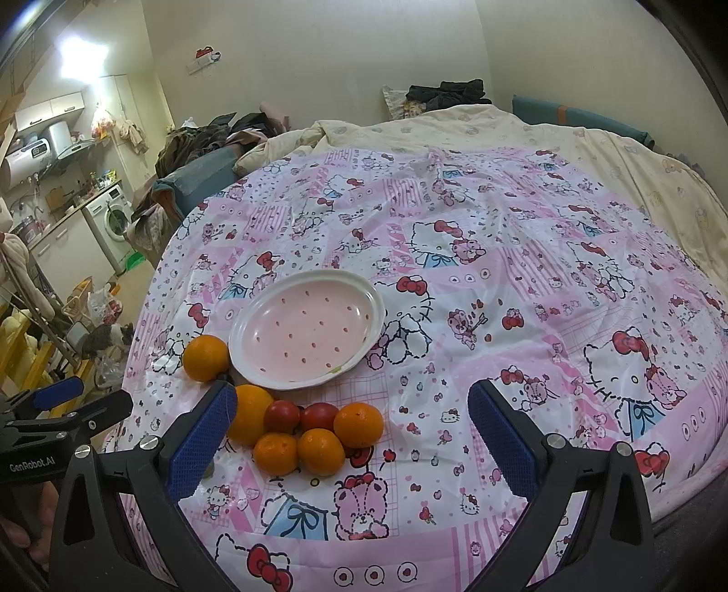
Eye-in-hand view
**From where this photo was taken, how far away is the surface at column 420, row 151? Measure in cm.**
About 82.8 centimetres

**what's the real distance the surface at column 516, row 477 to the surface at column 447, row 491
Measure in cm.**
About 13.5 centimetres

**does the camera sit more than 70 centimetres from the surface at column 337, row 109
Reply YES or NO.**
YES

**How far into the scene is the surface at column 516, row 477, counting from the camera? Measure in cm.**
About 6.3 centimetres

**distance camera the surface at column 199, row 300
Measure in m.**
About 0.411 metres

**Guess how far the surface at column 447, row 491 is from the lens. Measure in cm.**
About 16.6 centimetres

